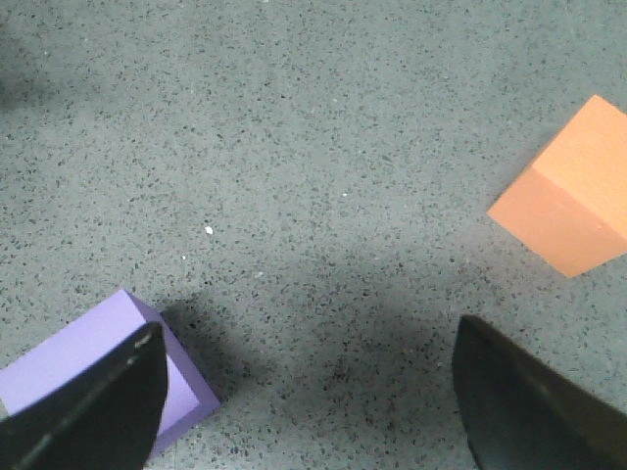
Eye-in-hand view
Which has the larger depth value, the surface at (570, 57) or the surface at (249, 250)?
The more distant is the surface at (570, 57).
From the camera, how far is the surface at (298, 394)? In mm, please.
I'd estimate 252 mm.
Estimate the camera's range to the surface at (265, 407). In mm, please.
The camera is 250 mm from the surface at (265, 407).
Determine the distance from the surface at (249, 250) to the surface at (570, 57). In mm, please.
My estimate is 259 mm.
